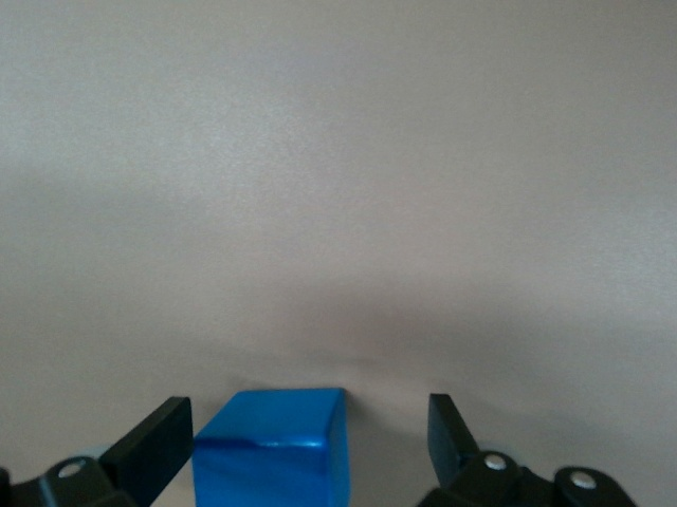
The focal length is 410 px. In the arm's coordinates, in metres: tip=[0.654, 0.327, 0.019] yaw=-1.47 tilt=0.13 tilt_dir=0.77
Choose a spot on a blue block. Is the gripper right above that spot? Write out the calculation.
Blue block: pixel (273, 448)
Going straight down, the gripper lands at: (314, 403)
Gap right in the image ≈ -0.009 m
Gap up in the image ≈ -0.004 m
Image right, in the arm's axes = (cos(yaw), sin(yaw)) = (cos(-1.47), sin(-1.47)) = (0.101, -0.995)
Image up, in the arm's axes = (-sin(yaw), cos(yaw)) = (0.995, 0.101)
Move = gap right * image right + gap up * image up = -0.009 * (0.101, -0.995) + (-0.004) * (0.995, 0.101) = (-0.005, 0.009) m
Target = tip + move = (0.654, 0.327) + (-0.005, 0.009) = (0.649, 0.336) m
Length of the move = sqrt((-0.005)^2 + 0.009^2) = 0.010 m
Lined up (within 0.02 m)? 0.010 < 0.02, so yes
